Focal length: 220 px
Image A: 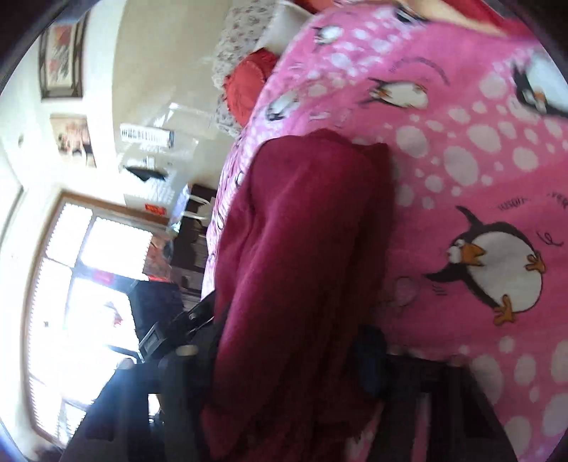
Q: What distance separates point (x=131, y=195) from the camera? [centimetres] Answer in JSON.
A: {"estimate_cm": 200.6}
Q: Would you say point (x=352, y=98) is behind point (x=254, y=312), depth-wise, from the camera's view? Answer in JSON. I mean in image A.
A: {"estimate": true}
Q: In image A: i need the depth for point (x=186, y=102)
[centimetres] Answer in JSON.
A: {"estimate_cm": 110.8}
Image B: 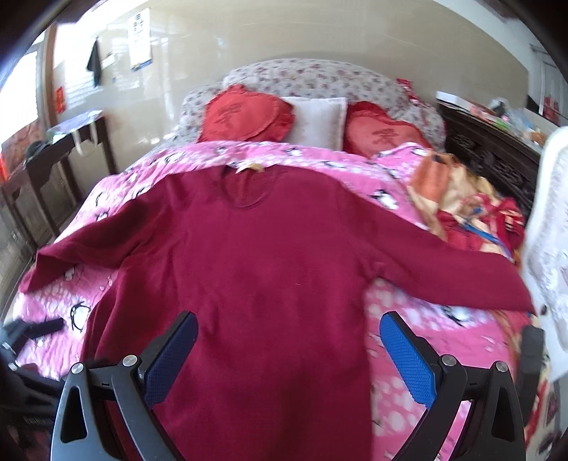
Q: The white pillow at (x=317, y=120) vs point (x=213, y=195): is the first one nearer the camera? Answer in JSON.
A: {"estimate": false}
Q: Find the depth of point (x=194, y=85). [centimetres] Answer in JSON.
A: {"estimate_cm": 97.0}
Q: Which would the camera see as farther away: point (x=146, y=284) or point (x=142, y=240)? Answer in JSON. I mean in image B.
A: {"estimate": "point (x=142, y=240)"}
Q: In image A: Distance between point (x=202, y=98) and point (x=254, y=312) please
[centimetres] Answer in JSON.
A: {"estimate_cm": 152.6}
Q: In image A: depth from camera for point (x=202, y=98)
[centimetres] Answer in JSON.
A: {"estimate_cm": 108.9}
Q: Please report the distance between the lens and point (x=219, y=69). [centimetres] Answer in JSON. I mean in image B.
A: {"estimate_cm": 89.2}
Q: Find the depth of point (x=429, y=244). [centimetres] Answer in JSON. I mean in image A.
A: {"estimate_cm": 8.4}
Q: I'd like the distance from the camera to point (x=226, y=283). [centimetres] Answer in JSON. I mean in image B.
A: {"estimate_cm": 25.4}
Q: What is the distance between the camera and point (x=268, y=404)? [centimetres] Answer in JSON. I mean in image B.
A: {"estimate_cm": 15.3}
